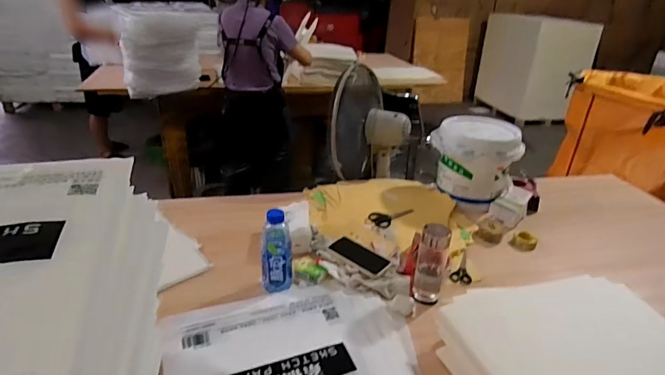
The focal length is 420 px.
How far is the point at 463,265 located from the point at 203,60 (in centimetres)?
191.4

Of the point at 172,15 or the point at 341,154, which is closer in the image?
the point at 341,154

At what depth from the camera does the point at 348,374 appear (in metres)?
0.78

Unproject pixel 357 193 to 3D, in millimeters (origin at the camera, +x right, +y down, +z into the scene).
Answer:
(78, 20, 1335)

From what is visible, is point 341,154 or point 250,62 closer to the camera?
point 341,154

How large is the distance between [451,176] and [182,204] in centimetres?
80.4

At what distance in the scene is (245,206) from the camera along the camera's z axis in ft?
4.01

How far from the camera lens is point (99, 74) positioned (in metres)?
2.55

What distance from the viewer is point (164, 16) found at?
2.21m

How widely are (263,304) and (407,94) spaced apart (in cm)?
185.6

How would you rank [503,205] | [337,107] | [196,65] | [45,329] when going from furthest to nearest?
[196,65], [337,107], [503,205], [45,329]

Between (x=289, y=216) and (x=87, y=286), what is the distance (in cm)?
73.6

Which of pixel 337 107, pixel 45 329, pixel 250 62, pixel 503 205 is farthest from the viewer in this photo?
pixel 250 62

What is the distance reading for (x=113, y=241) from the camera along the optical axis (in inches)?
18.90

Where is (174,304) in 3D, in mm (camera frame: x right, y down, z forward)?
(-325, 241, 875)

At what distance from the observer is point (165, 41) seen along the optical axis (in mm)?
2245

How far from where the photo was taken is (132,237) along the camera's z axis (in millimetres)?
536

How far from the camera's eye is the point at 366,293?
963 millimetres

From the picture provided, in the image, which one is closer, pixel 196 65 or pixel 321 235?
pixel 321 235

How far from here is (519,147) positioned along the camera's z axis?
4.180 feet

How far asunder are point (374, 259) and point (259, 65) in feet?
4.50

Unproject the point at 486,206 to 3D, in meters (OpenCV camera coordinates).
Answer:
(0.477, 0.059, 1.314)

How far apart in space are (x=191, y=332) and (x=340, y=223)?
1.668 feet
